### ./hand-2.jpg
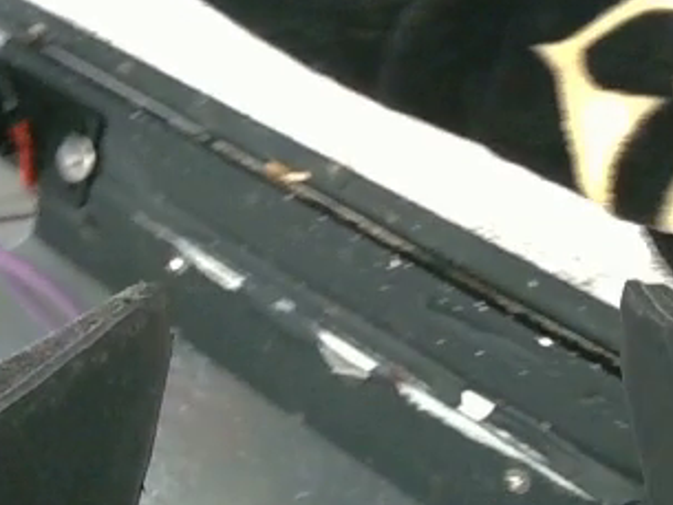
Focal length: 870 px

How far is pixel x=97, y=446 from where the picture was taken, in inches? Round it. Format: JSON {"answer_in": 5}
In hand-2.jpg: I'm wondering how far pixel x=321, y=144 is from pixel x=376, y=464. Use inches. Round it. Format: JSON {"answer_in": 7}
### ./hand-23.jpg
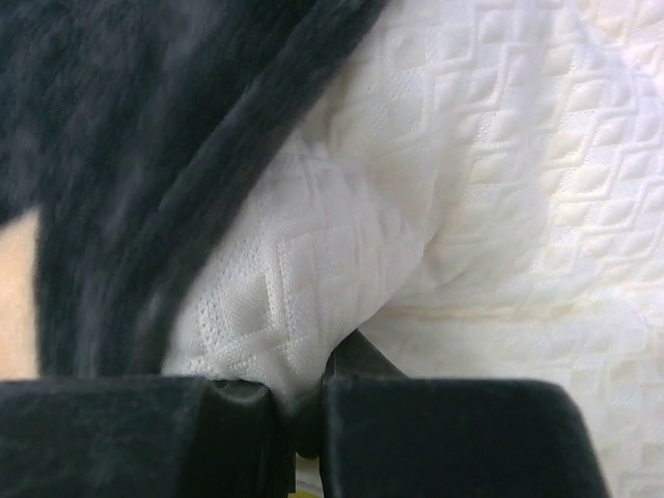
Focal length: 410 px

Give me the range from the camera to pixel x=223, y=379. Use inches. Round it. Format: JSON {"answer_in": 3}
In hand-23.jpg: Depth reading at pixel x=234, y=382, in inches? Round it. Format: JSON {"answer_in": 3}
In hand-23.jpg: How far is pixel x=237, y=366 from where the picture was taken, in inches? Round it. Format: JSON {"answer_in": 3}
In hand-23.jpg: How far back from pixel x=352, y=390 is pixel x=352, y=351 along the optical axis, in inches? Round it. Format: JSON {"answer_in": 2}
